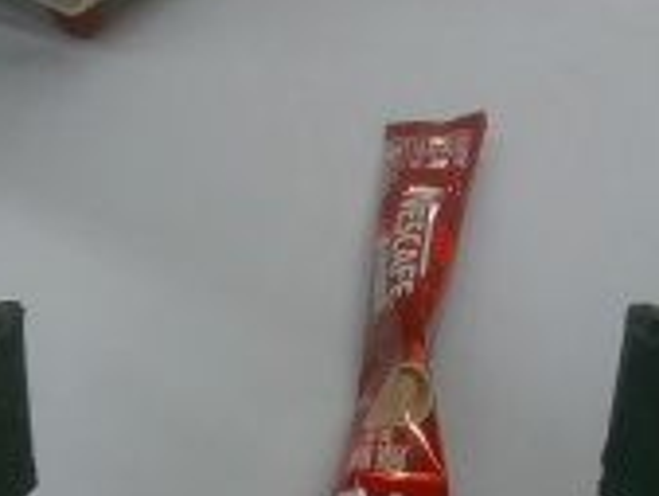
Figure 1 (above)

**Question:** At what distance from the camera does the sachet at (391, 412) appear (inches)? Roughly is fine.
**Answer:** Around 6 inches

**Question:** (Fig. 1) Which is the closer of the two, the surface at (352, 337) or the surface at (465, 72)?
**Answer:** The surface at (352, 337)

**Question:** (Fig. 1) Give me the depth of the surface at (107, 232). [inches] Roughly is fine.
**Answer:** Around 8 inches

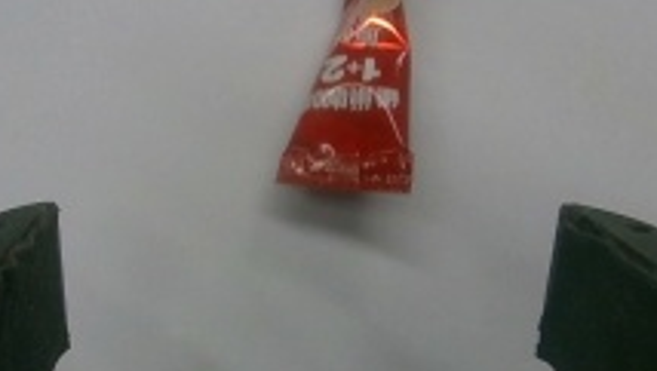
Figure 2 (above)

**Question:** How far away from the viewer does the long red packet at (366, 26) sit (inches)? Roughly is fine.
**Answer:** Around 6 inches

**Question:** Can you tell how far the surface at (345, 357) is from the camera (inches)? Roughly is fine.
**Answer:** Around 5 inches

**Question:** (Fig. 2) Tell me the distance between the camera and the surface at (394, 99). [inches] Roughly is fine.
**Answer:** Around 6 inches

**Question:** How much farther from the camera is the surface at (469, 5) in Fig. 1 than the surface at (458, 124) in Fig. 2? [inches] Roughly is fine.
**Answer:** 5 inches

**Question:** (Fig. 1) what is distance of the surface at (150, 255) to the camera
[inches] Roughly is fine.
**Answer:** Around 8 inches

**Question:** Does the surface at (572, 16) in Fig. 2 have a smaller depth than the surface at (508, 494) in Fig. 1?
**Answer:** No

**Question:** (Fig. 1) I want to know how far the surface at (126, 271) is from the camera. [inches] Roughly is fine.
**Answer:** Around 8 inches

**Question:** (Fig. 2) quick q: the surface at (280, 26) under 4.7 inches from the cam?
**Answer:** No

